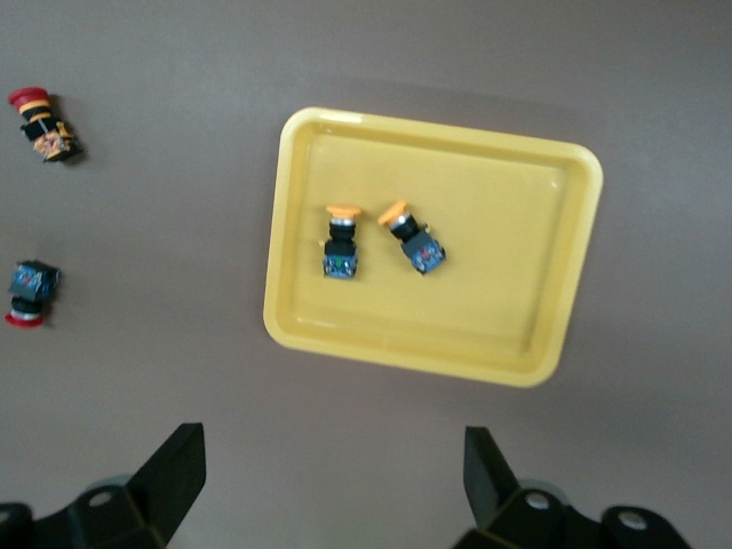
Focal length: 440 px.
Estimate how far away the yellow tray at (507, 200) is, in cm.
46.5
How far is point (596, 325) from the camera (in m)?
0.497
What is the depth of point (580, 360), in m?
0.507
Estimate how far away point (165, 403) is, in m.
0.572
